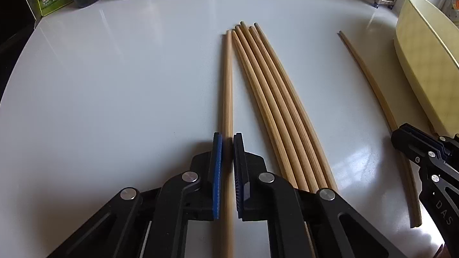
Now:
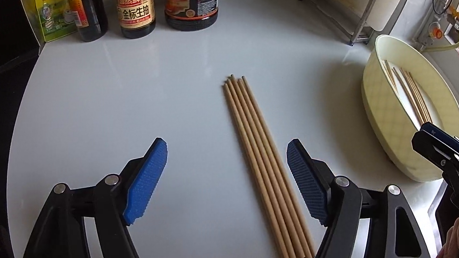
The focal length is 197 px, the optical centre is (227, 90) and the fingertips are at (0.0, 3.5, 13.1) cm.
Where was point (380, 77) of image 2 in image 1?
[419, 27]
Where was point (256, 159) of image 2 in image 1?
[270, 108]
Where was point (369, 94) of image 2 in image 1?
[408, 49]
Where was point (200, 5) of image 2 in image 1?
out of view
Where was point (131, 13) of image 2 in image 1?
out of view
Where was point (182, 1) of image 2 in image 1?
out of view
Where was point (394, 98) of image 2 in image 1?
[440, 49]
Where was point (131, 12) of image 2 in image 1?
out of view
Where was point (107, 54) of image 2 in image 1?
[103, 17]
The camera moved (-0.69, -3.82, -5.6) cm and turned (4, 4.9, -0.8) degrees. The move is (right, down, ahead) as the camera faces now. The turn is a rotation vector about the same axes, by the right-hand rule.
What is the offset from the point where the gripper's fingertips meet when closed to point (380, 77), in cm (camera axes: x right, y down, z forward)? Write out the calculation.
In image 1: (419, 27)
Lens distortion: too large to triangulate
Estimated depth ≈ 20.2 cm
Right of the camera ≈ 20.1 cm
Down from the camera ≈ -1.6 cm
Offset = (right, down, depth) − fingertips = (20.1, -1.6, 20.2) − (0.0, 3.5, 13.1) = (20.1, -5.1, 7.1) cm
Between the fingers? no
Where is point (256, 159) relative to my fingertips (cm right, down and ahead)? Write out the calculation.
In image 1: (270, 108)
Lens distortion: too large to triangulate
Estimated depth ≈ 19.3 cm
Right of the camera ≈ 3.0 cm
Down from the camera ≈ 7.2 cm
Offset = (right, down, depth) − fingertips = (3.0, 7.2, 19.3) − (0.0, 3.5, 13.1) = (3.0, 3.7, 6.2) cm
Between the fingers? no
